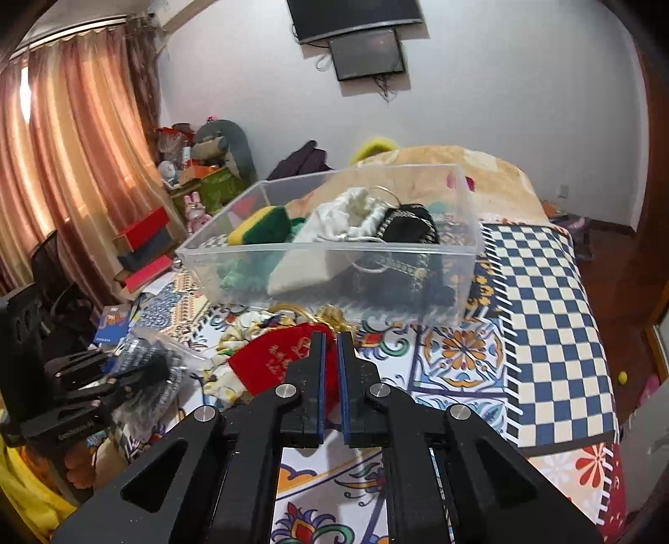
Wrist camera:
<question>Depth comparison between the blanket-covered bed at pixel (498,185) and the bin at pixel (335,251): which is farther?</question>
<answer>That would be the blanket-covered bed.</answer>
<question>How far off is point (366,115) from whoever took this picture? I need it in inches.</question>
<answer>Approximately 52.3 inches.</answer>
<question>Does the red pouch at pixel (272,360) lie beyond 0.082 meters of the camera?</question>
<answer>yep</answer>
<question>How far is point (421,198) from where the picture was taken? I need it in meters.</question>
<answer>It's roughly 0.266 meters from the lens.</answer>
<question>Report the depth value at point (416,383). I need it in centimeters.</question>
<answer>I'd say 15.0 centimeters.</answer>
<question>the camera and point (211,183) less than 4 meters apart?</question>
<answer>yep</answer>
